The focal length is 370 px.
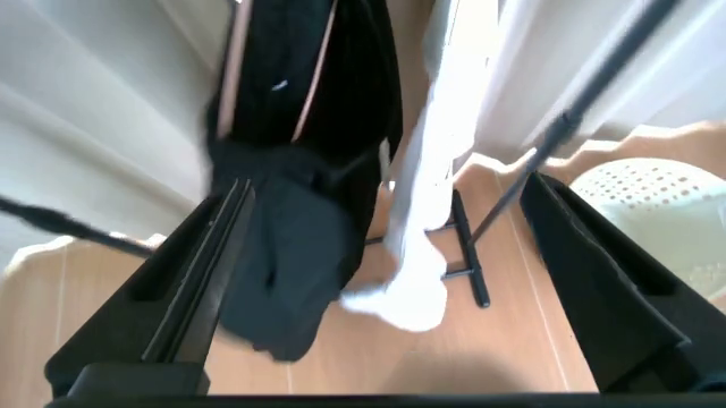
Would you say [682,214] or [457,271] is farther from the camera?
[457,271]

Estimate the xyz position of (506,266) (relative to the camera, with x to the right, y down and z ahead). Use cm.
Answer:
(49.4, 21.7, 124.8)

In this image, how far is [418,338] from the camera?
1.192 m

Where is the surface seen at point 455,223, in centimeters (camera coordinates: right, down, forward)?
(33.4, 7.3, 130.6)

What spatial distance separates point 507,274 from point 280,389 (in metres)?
0.838

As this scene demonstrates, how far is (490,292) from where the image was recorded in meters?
1.223

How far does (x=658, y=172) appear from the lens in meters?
0.990

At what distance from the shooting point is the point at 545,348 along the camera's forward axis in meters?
1.144

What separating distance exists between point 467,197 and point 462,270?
0.273 metres

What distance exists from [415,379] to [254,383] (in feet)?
1.734

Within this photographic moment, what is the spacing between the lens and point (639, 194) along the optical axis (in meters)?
1.075

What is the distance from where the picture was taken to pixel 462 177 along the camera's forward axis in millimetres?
1375

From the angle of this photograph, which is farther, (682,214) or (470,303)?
(470,303)

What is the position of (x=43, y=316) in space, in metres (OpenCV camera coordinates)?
(-1.212, 0.436, 1.395)

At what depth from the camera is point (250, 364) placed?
1.236 metres

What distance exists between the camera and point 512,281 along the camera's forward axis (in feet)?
4.027

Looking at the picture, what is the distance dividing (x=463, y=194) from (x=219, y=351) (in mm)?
1022

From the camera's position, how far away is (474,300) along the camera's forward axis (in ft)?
4.004

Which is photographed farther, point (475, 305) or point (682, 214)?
point (475, 305)

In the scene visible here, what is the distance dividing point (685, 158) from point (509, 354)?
83.3 centimetres

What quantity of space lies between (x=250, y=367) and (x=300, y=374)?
0.573 feet
